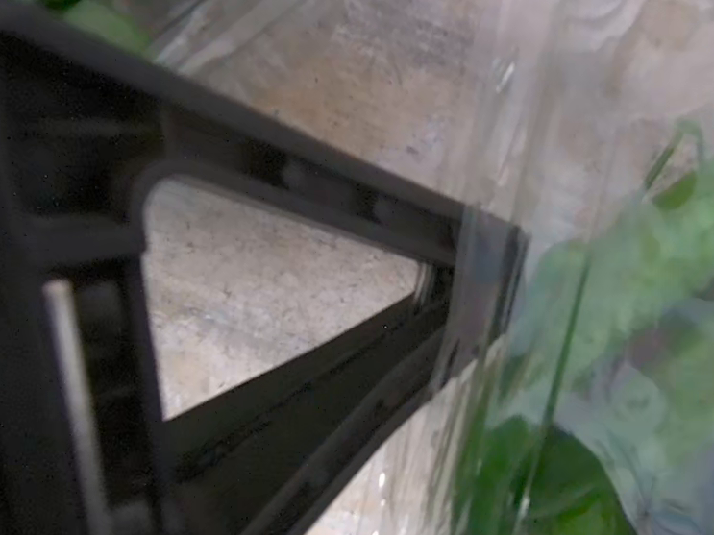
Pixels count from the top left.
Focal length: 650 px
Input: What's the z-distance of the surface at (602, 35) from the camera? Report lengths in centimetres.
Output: approximately 16.1 cm
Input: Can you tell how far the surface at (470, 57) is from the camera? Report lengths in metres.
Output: approximately 0.168 m
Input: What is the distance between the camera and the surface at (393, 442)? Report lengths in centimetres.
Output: approximately 16.6 cm
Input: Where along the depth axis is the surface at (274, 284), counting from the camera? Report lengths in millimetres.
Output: approximately 177 mm
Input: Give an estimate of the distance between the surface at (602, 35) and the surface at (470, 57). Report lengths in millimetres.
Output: approximately 34 mm
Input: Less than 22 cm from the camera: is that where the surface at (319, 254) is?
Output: yes
